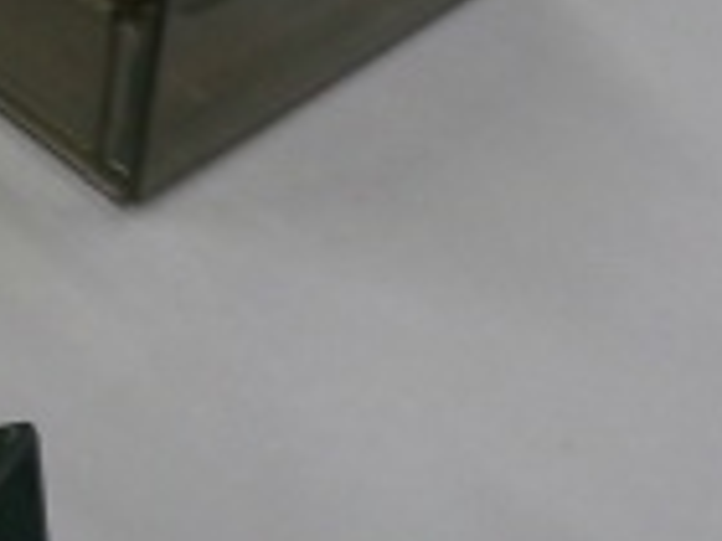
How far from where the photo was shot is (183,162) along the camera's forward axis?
182mm

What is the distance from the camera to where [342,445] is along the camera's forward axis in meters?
0.159

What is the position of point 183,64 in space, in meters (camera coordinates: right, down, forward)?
(-0.025, -0.029, 0.165)

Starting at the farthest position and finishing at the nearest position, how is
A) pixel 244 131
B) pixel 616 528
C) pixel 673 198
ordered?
pixel 673 198
pixel 244 131
pixel 616 528

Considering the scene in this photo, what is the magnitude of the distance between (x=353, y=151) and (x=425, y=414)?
0.057m

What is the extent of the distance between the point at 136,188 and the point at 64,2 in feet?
0.093

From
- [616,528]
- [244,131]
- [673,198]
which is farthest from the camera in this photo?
[673,198]

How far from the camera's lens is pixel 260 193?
19.0cm

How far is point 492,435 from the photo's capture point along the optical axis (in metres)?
0.167

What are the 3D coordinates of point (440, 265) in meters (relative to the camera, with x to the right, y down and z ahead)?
(0.013, 0.000, 0.190)

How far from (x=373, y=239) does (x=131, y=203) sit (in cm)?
4.0

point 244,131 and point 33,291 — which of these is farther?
point 244,131

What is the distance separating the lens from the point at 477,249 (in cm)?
19.5

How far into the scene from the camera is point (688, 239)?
21.2cm

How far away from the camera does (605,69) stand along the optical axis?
0.245 m

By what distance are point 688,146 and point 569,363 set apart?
0.241 feet

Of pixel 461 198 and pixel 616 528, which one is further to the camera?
pixel 461 198

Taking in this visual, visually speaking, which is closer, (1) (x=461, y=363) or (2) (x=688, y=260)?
(1) (x=461, y=363)

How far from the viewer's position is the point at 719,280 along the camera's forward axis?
0.678 feet

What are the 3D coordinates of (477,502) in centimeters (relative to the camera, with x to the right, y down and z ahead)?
(1.7, 3.3, 15.8)

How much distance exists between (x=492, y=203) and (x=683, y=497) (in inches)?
2.51

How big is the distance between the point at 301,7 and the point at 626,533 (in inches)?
3.84

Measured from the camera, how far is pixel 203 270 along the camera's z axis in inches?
6.89
